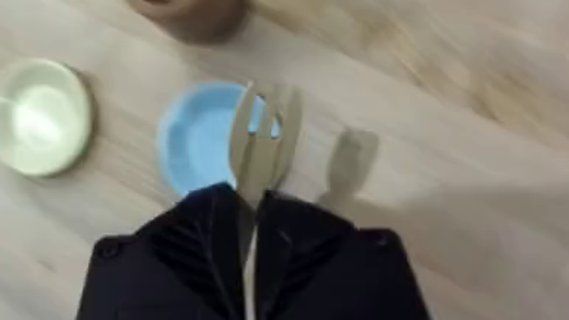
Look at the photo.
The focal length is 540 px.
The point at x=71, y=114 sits 0.352 meters from the camera.
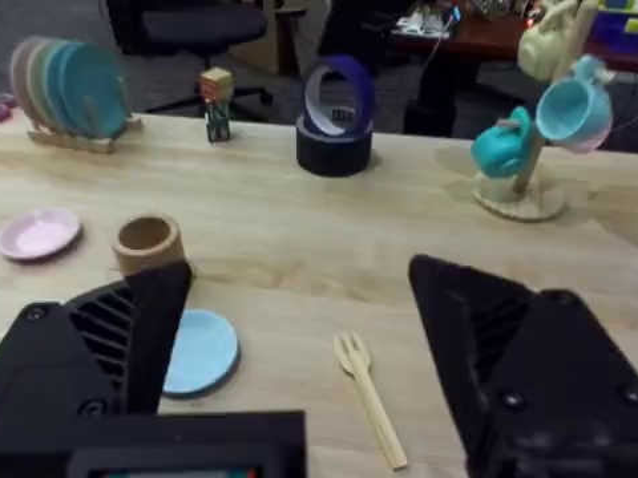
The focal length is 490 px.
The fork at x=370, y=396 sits 0.361 meters from the camera.
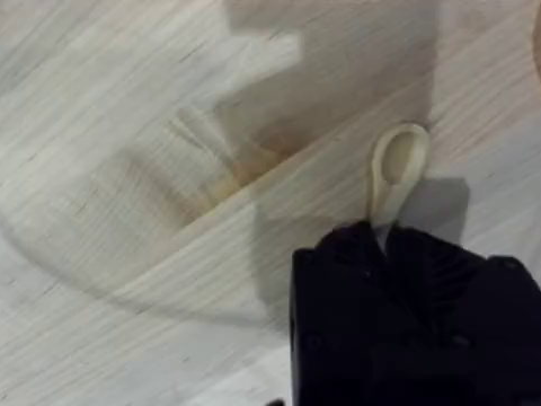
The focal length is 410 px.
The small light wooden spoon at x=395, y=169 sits 0.192 meters from the camera.
